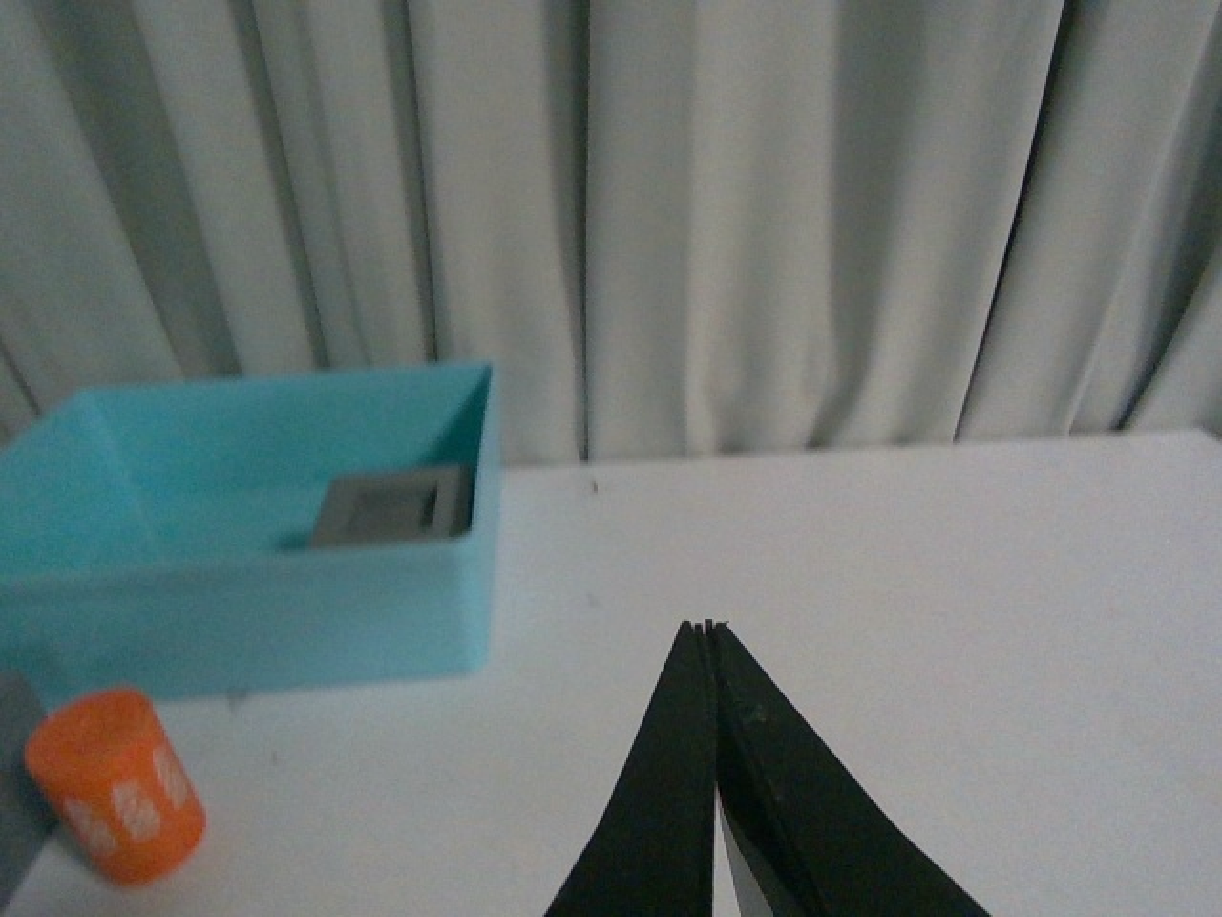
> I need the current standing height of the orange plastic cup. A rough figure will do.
85 millimetres.
